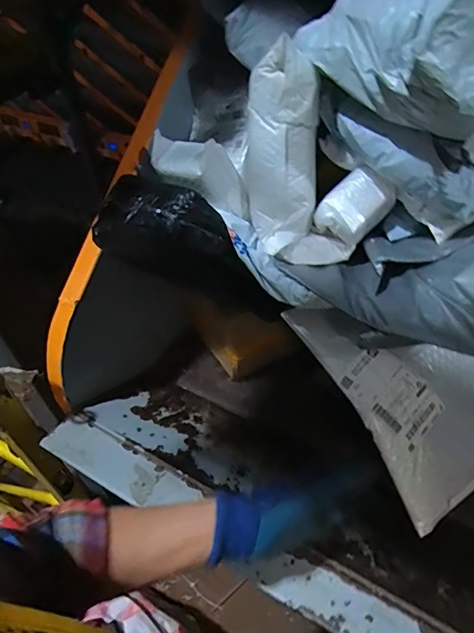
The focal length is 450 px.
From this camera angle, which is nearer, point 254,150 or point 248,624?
point 254,150

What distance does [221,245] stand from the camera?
579 millimetres

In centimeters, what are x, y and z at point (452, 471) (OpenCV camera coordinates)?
(27.1, 19.5, 57.0)

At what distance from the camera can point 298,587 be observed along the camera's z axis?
0.517 meters

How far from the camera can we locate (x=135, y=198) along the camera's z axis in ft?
1.895

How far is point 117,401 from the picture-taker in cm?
74.2

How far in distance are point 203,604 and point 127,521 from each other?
3.196 feet

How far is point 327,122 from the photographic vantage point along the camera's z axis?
1.860 ft

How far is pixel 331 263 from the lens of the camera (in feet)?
1.934

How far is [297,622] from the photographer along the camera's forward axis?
3.770 feet

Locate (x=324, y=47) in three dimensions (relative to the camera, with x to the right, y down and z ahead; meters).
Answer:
(0.094, -0.286, 0.484)

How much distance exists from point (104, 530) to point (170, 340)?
1.465 feet

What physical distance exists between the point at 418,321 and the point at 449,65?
0.230 meters

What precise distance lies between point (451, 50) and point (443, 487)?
47.6cm

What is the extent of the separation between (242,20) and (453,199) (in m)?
0.354

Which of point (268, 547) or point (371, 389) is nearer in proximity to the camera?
point (268, 547)

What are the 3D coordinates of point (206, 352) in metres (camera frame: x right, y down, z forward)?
(-0.058, 0.068, 0.858)

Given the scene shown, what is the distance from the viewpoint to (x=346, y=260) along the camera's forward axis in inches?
23.36

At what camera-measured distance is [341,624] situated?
494 mm

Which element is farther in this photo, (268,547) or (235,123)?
(235,123)

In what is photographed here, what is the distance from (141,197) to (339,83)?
265 millimetres

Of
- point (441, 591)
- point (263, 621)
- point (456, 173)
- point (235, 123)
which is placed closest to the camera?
point (456, 173)

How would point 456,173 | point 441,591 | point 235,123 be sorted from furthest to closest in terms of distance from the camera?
point 235,123, point 441,591, point 456,173
